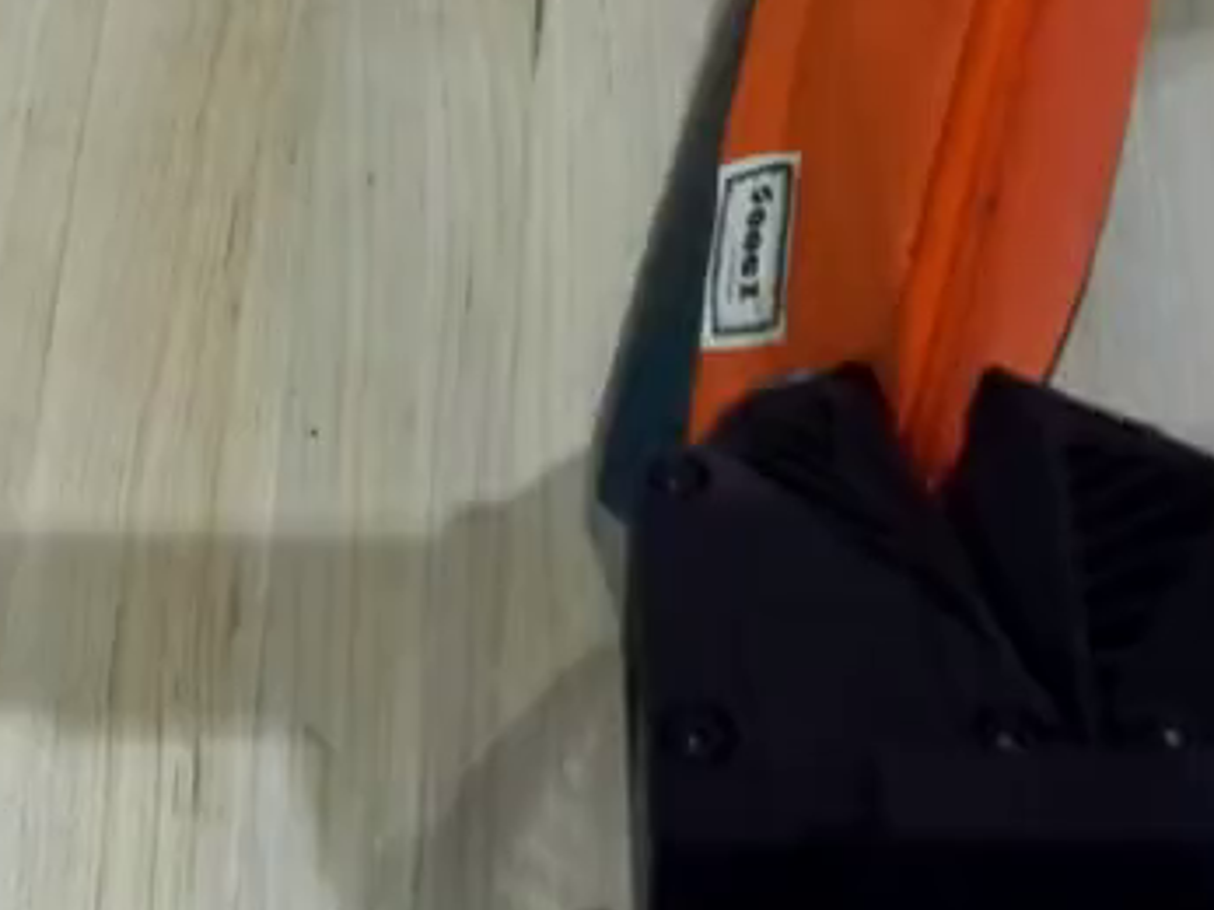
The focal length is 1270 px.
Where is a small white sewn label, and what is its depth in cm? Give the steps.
Pixel: (746, 274)
Edges: (742, 347), (759, 159)
Apparent size = √((759 - 742)² + (347 - 159)²) = 189 px
Actual size ≈ 3.4 cm
Distance = focal length × actual size / apparent size = 1270 × 3.4 / 189 = 22.8 cm
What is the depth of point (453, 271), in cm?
26.8
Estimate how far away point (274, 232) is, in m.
0.262
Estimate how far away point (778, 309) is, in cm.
21.6
